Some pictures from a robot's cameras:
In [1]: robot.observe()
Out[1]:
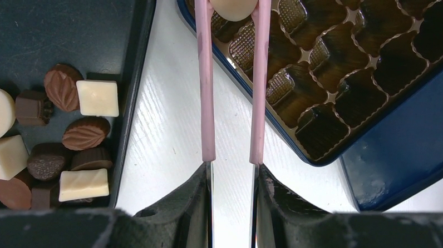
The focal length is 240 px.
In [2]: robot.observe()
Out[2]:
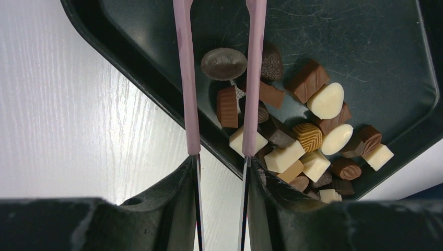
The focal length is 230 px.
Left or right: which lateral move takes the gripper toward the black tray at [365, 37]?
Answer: right
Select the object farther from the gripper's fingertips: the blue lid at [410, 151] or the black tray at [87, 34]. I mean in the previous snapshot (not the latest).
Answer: the blue lid
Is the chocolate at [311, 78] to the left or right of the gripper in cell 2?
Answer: right
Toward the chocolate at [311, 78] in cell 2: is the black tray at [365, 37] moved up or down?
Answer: down
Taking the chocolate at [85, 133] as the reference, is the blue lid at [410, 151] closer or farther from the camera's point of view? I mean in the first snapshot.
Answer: farther
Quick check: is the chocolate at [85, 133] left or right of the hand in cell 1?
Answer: left
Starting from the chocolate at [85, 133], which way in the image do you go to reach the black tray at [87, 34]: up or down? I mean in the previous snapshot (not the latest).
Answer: up
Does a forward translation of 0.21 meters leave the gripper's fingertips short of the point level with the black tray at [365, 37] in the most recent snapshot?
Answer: nope
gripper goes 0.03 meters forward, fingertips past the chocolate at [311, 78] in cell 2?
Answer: nope
